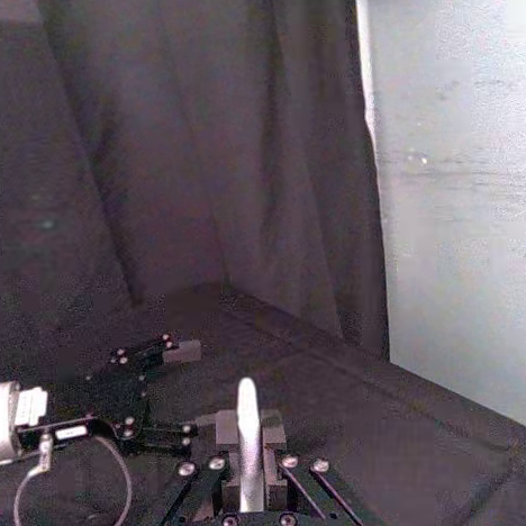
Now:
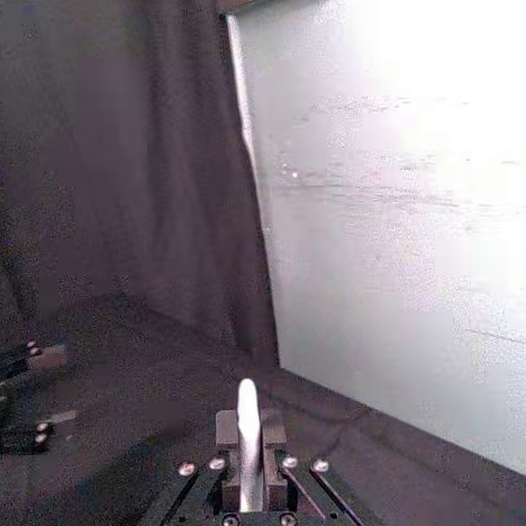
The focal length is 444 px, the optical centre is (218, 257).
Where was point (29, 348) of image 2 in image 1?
[164, 342]
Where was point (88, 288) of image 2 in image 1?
[195, 276]
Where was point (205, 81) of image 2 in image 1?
[326, 60]
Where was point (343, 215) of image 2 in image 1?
[482, 206]
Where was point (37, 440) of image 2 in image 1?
[184, 442]
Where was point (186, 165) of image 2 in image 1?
[300, 151]
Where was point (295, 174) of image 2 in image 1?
[424, 160]
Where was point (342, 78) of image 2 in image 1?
[495, 48]
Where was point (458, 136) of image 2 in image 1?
out of view
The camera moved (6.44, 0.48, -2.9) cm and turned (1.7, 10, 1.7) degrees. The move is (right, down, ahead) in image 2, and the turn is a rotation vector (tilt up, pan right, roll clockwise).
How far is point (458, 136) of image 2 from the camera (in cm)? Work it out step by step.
In image 1: out of view, so can't triangulate
Estimated depth: about 58.8 cm
